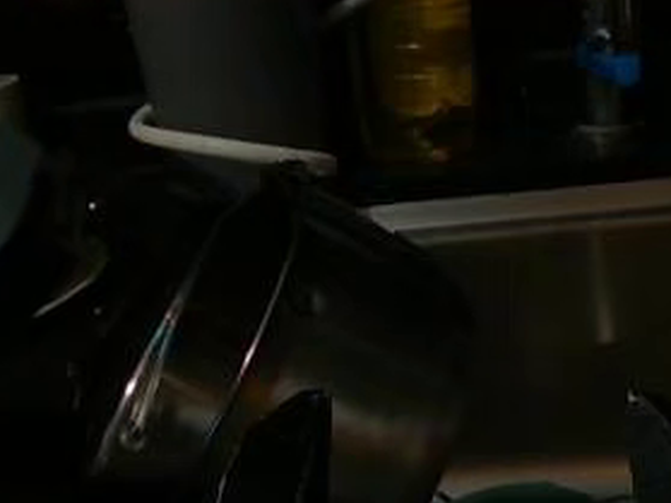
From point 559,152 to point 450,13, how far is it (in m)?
0.113

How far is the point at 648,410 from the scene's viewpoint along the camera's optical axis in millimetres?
107

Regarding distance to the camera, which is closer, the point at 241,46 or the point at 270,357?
the point at 270,357

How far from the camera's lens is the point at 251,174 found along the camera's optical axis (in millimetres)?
592

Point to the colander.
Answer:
(311, 350)

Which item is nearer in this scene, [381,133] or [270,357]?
[270,357]

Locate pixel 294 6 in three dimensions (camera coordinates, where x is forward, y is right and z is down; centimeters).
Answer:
(59.6, -2.4, -14.9)

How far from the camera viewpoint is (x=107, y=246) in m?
0.526

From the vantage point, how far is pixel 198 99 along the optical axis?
0.599m

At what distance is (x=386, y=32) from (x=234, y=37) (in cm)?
11.1

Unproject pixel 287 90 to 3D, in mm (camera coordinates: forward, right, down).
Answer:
(605, -29, -99)

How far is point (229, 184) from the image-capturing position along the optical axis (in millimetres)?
611

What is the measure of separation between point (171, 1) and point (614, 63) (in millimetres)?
265

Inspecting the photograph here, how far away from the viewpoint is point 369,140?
672 millimetres

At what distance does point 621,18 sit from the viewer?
59.0 centimetres

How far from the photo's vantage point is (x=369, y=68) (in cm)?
66.1

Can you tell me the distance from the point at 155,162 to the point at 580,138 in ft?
0.932
